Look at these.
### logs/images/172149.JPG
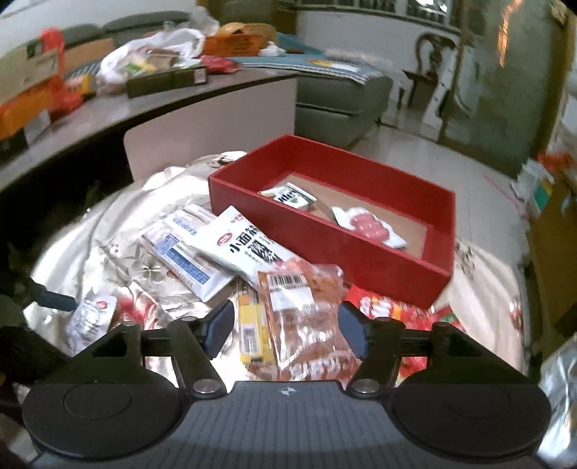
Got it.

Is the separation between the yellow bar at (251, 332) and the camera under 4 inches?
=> no
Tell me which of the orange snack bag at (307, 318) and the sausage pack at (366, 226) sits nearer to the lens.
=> the orange snack bag
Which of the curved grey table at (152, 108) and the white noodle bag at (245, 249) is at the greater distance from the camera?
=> the curved grey table
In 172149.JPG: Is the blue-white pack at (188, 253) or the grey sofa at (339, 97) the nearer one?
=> the blue-white pack
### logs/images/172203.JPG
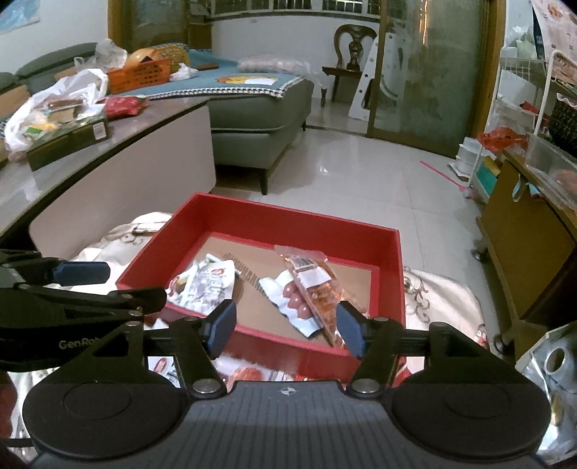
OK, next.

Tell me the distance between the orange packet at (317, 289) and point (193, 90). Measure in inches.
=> 32.0 inches
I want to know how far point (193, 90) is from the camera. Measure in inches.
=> 29.4 inches
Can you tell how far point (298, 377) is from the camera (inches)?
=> 9.5 inches
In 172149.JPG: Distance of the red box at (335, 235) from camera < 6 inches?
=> no
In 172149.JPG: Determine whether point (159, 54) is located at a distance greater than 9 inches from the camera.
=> yes
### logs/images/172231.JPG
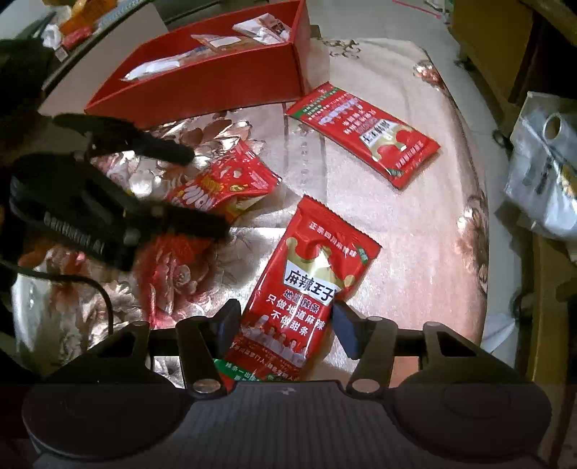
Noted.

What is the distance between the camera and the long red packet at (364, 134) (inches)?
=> 8.0 inches
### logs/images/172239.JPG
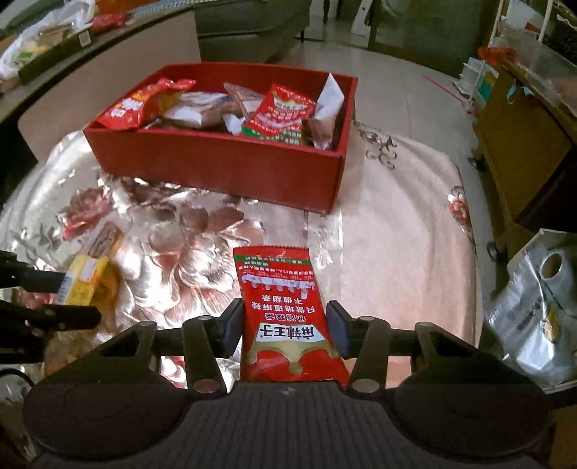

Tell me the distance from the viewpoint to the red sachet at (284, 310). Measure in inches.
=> 5.4 inches
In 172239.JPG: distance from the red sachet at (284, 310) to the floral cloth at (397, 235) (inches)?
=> 5.9 inches
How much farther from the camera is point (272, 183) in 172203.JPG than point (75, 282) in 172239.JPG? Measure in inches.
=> 36.7 inches
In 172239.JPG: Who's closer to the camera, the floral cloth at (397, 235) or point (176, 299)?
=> point (176, 299)
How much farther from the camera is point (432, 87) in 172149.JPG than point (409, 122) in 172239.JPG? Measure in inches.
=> 47.5 inches
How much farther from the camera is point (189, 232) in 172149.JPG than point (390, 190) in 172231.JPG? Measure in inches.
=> 4.5 inches
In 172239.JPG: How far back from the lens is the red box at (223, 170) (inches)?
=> 8.9 inches
